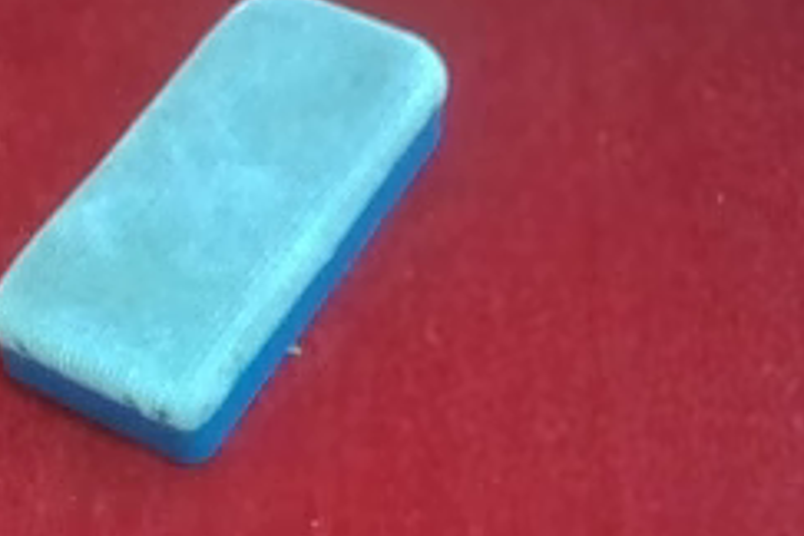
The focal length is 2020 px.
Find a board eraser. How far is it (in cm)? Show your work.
Location: (223, 216)
Edges: (122, 136), (329, 289)
Size in pixels = √((329 - 122)² + (289 - 136)²) = 257 px
Physical size ≈ 5.7 cm
Distance = focal length · physical size / size in pixels = 2020 · 5.7 / 257 = 44.8 cm
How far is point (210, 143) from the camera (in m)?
0.45
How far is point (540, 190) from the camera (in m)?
0.47
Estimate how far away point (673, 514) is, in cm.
41.7
